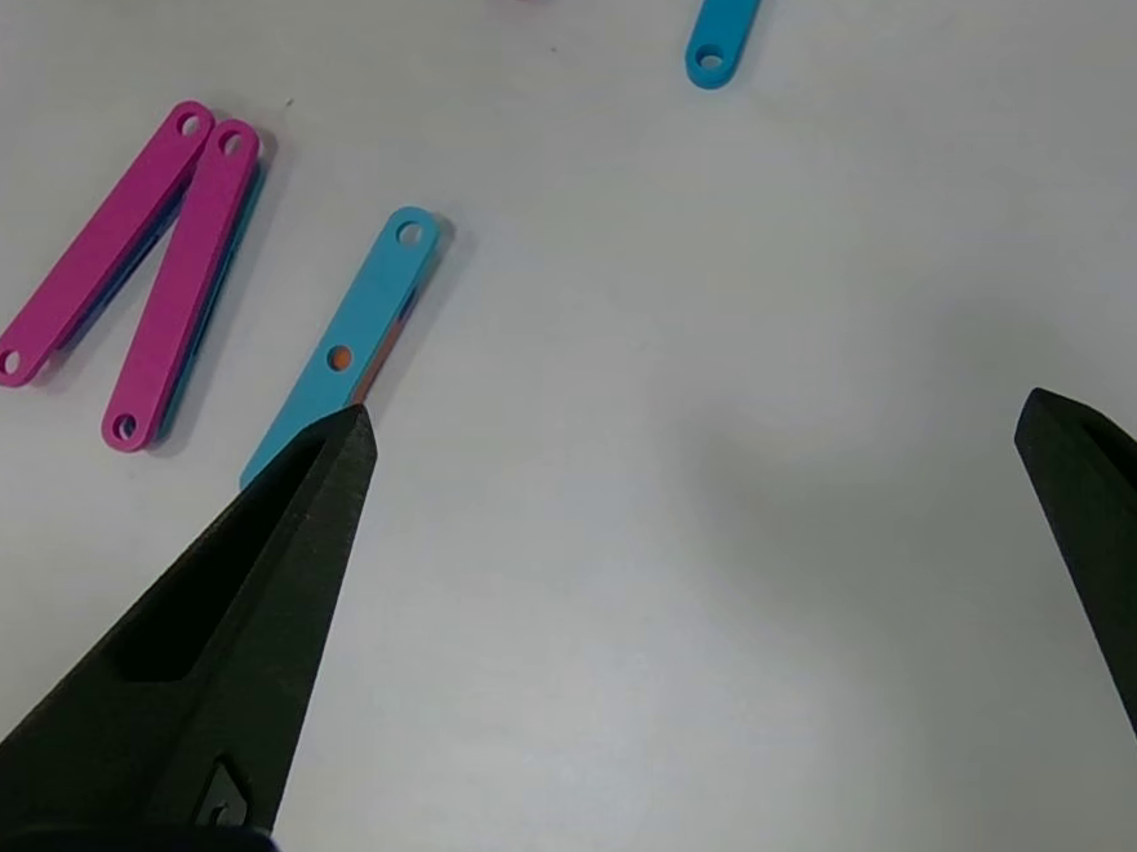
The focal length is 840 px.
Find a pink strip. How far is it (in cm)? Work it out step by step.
Position in the image: (141, 198)
Edges: (0, 383), (207, 110)
Size in pixels = √((207 − 0)² + (383 − 110)²) = 343 px
Actual size ≈ 12.9 cm
Distance = focal length × actual size ÷ size in pixels = 840 × 12.9 ÷ 343 = 31.6 cm
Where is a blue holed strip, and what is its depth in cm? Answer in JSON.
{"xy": [376, 304], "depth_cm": 29.4}
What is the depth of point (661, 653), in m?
0.273
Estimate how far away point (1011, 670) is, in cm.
25.7
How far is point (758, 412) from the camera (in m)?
0.280
